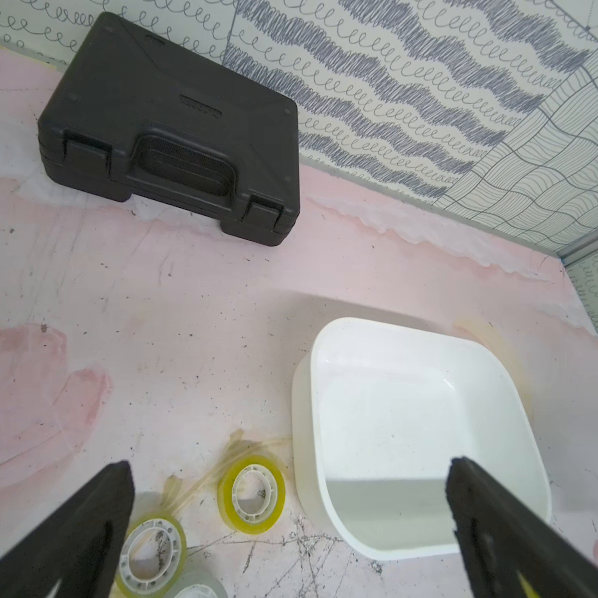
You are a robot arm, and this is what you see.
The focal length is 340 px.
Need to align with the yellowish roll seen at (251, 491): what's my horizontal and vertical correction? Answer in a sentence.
Aiming the tool tip at the yellowish roll seen at (251, 491) without moving forward requires 3.1cm left and 16.2cm down.
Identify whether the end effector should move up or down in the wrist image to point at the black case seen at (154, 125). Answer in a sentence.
To aim directly at the black case, the end effector must shift, in its own camera frame, up.
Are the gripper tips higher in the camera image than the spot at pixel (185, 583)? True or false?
True.
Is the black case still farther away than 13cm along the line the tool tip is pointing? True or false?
True
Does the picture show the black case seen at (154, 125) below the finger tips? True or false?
False.
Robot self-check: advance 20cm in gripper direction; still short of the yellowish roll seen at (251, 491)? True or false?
False
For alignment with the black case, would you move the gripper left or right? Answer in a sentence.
To grasp the black case, the jaws have to slide left.
